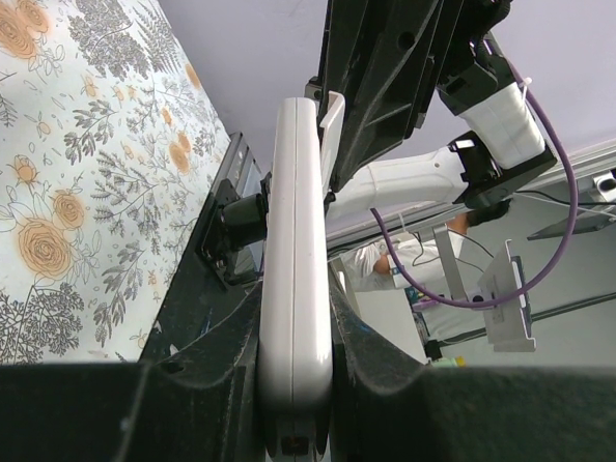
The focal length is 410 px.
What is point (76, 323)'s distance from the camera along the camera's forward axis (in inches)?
10.36

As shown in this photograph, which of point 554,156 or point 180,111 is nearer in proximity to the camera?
point 554,156

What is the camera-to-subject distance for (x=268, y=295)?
0.097m

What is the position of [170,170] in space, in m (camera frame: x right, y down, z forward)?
(-0.158, -0.070, 0.467)

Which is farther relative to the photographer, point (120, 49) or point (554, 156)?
point (554, 156)

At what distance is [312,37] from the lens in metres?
0.693

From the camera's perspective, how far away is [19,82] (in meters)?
0.288

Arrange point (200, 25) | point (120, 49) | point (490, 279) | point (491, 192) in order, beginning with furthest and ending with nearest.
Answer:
point (490, 279) → point (200, 25) → point (491, 192) → point (120, 49)

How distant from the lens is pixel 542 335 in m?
3.156

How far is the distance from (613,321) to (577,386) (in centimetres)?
389.8

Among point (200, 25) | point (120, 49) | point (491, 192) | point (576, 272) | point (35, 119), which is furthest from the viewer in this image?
point (576, 272)

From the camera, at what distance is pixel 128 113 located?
42.0cm

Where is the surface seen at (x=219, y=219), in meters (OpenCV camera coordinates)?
(-0.116, -0.015, 0.532)

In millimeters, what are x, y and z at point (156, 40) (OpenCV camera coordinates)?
(-208, -261, 557)

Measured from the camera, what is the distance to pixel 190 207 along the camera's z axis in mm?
485

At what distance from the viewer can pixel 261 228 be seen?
533 mm

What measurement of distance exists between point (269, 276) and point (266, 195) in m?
0.442

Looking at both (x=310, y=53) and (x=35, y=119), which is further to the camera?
(x=310, y=53)

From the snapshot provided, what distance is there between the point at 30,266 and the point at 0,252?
0.77 inches

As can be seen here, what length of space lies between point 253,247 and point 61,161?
1.131ft

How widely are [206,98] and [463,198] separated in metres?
0.437

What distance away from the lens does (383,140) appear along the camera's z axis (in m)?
0.243

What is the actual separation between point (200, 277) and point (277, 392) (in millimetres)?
386
